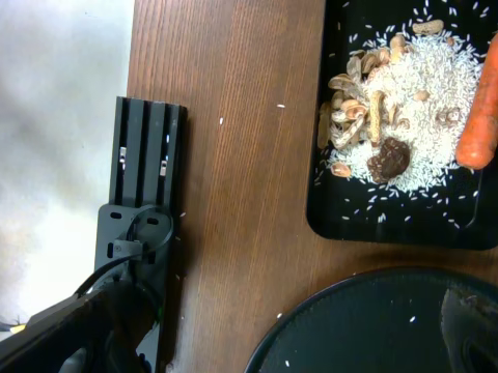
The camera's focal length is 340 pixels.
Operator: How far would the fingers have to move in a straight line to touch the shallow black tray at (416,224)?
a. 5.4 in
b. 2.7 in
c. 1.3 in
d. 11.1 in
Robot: d. 11.1 in
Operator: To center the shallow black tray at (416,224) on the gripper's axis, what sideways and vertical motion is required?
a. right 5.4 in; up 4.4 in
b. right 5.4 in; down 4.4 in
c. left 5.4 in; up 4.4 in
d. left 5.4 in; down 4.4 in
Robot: b. right 5.4 in; down 4.4 in
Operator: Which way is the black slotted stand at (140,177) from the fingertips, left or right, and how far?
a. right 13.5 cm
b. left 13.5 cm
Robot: b. left 13.5 cm
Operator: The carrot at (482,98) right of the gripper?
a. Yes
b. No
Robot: a. Yes
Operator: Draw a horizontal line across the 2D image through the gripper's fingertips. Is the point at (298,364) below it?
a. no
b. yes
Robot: b. yes
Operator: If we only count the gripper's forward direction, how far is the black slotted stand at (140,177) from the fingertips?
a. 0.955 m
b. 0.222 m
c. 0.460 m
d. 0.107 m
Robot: b. 0.222 m
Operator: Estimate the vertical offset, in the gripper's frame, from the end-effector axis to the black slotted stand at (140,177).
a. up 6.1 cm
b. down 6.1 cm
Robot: b. down 6.1 cm
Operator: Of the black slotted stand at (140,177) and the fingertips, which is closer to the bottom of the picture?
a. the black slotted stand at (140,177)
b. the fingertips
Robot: b. the fingertips
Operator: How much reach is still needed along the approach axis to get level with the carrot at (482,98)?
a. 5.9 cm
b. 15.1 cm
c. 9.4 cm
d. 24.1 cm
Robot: d. 24.1 cm
